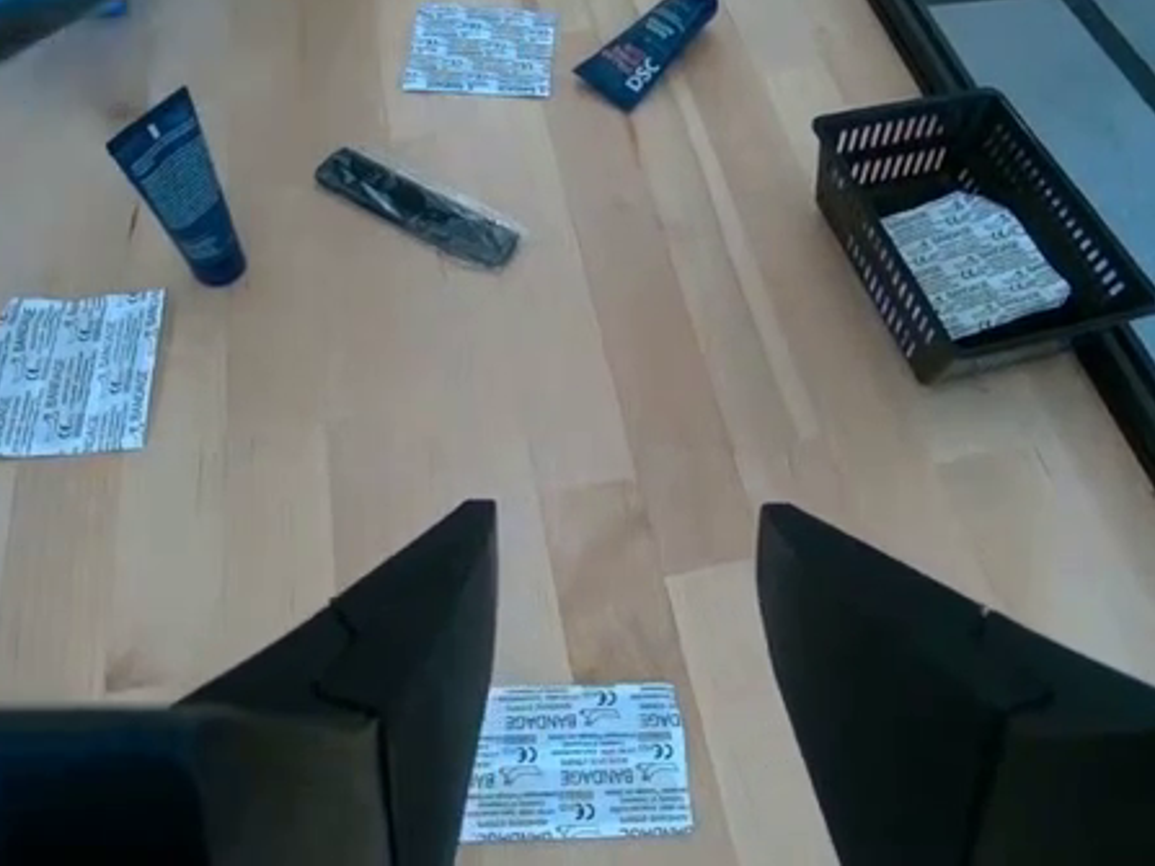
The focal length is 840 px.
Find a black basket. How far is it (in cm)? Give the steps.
Pixel: (908, 153)
Edges: (863, 285), (1063, 171)
Size in pixels = √((1063 − 863)² + (285 − 171)²) = 230 px
Physical size ≈ 11.7 cm
Depth = focal length × physical size / size in pixels = 840 × 11.7 / 230 = 42.7 cm
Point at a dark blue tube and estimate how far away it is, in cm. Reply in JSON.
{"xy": [161, 153], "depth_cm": 37.0}
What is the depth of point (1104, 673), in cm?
6.5
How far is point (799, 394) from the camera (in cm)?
41.6
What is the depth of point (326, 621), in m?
0.07
